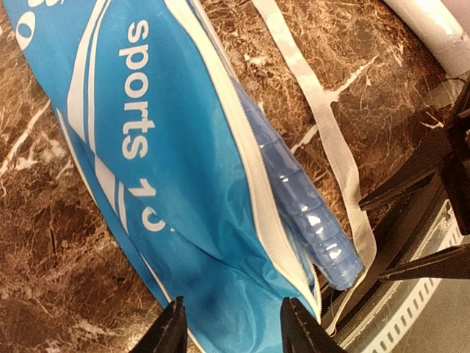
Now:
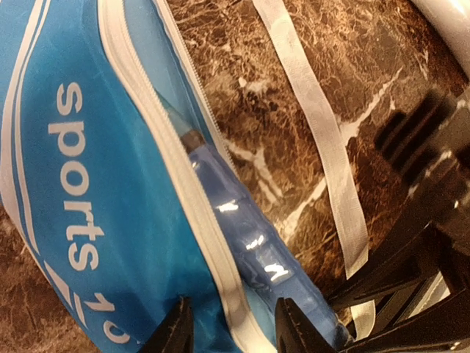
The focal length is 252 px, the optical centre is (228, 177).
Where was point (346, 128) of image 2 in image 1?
[328, 94]
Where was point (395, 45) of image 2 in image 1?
[371, 39]
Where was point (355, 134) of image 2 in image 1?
[336, 100]
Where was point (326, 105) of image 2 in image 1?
[313, 76]
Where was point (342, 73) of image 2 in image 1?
[324, 55]
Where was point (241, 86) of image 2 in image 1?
[246, 59]
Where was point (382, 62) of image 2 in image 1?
[359, 50]
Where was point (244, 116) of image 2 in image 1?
[248, 79]
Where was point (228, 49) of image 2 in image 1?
[236, 35]
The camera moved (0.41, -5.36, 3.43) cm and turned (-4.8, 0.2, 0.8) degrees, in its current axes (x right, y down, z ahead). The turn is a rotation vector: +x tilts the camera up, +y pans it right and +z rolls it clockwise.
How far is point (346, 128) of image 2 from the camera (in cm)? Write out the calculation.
In image 1: (328, 94)
Lens distortion: too large to triangulate
Depth ≈ 15.2 cm
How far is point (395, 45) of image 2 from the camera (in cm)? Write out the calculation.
In image 1: (371, 39)
Lens distortion: too large to triangulate
Depth ≈ 17.2 cm
